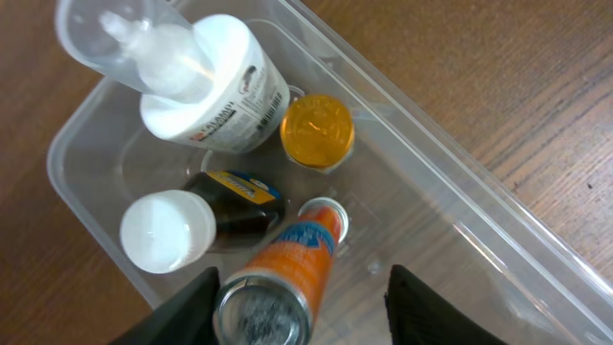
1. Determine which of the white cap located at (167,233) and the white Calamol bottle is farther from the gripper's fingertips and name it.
the white Calamol bottle
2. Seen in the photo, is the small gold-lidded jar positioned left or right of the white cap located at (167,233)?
right
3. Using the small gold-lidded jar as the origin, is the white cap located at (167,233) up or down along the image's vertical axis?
down
